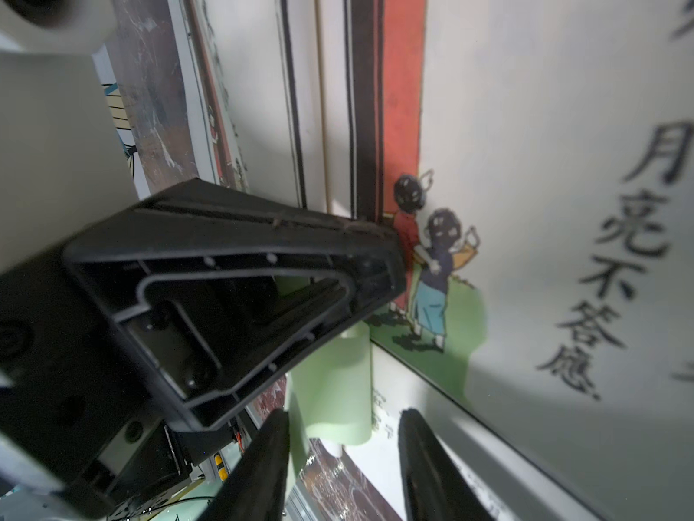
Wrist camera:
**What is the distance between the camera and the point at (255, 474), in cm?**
6.8 cm

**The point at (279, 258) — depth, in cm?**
7.2 cm

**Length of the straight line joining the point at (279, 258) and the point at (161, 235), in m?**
0.029 m

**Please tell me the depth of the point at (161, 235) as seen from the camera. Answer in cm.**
7.0 cm

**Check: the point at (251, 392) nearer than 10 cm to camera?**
yes

